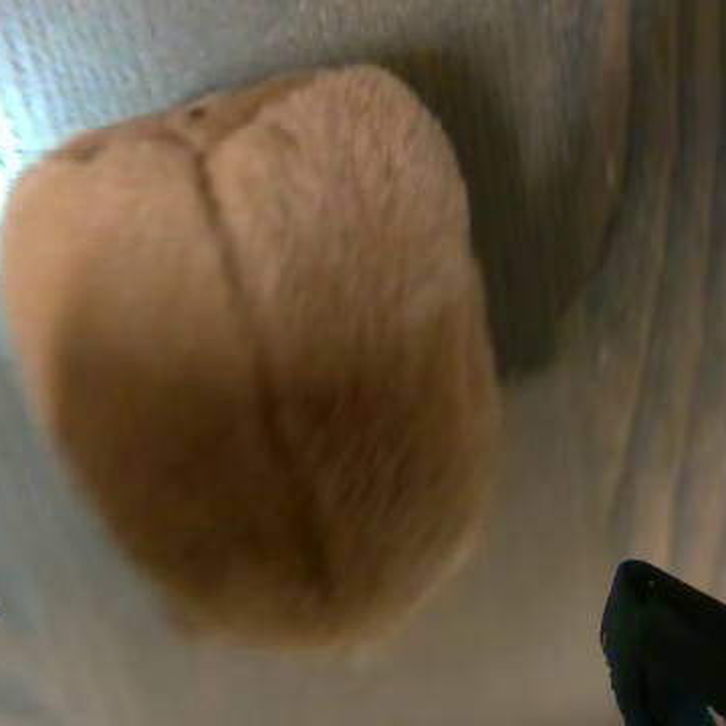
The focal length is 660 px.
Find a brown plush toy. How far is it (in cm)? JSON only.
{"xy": [243, 279], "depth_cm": 7.8}
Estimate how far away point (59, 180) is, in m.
0.096
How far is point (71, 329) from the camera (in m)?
0.090
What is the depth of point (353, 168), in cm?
8.3
